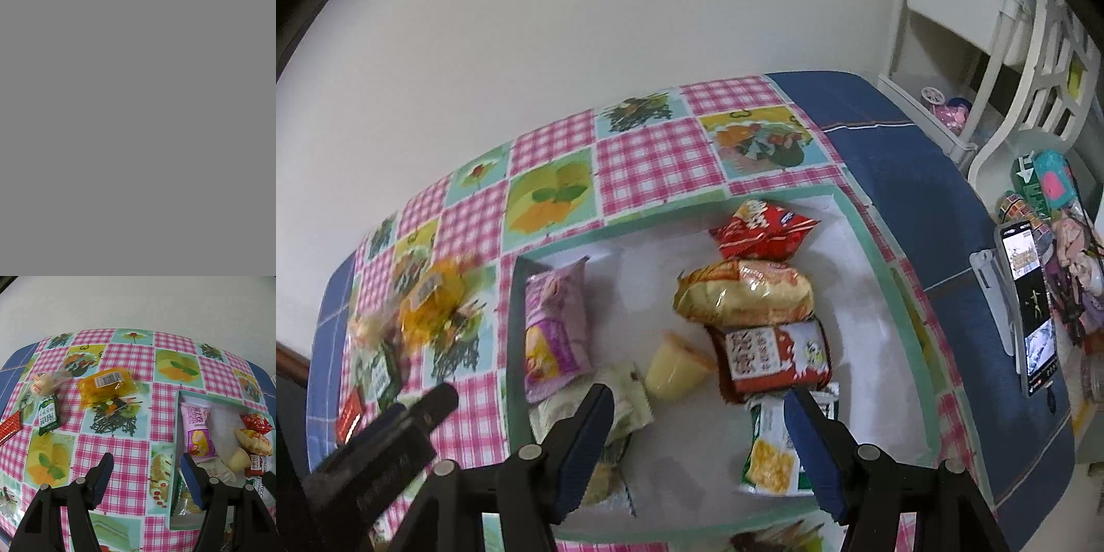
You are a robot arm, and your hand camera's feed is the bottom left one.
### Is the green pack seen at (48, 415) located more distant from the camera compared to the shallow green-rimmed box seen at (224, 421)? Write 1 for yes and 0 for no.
0

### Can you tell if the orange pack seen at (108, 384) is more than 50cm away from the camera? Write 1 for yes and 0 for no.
0

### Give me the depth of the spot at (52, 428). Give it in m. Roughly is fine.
It's 0.21m away.

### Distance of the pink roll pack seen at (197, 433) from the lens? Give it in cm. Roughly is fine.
Close to 17cm.

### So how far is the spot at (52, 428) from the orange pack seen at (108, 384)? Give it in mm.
My estimate is 135mm.

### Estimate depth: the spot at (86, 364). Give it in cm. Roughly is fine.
I'd estimate 28cm.

